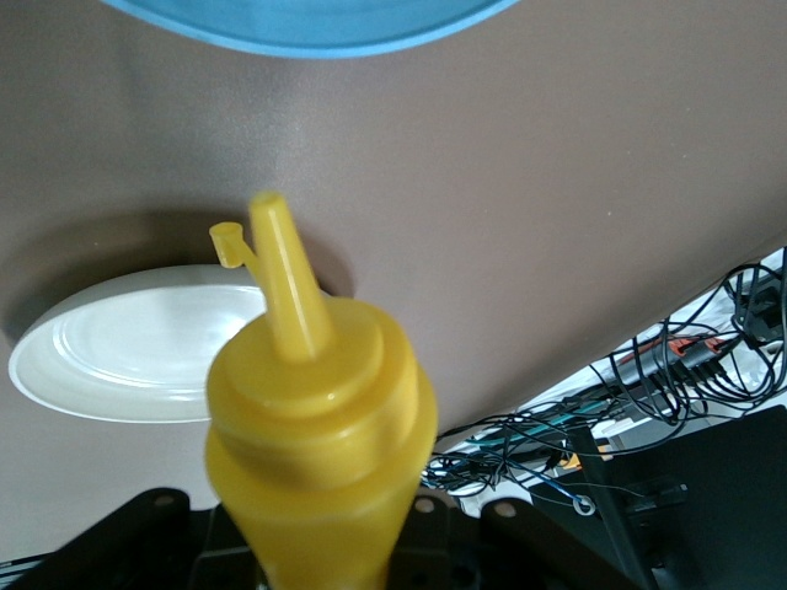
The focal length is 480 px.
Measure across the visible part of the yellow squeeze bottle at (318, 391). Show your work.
Actual size ≈ 4.7 cm
Endpoints: (207, 389), (435, 395)
Size in pixels = sqrt((435 - 207)^2 + (395 - 389)^2) = 228 px
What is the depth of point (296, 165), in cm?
21.0
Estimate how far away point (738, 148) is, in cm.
28.1
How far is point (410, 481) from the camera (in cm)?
9.2
